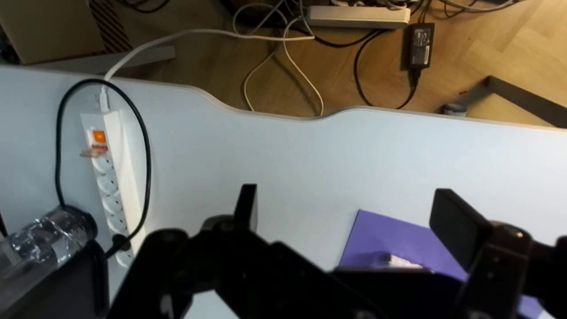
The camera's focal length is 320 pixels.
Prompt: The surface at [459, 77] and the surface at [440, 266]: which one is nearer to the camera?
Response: That would be the surface at [440, 266].

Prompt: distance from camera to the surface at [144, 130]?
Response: It's about 55 centimeters away.

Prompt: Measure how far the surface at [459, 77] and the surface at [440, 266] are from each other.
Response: 87 centimeters

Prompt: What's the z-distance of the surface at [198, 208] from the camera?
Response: Depth: 60 centimeters.

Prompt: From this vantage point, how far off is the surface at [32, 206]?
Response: Its depth is about 69 centimeters.

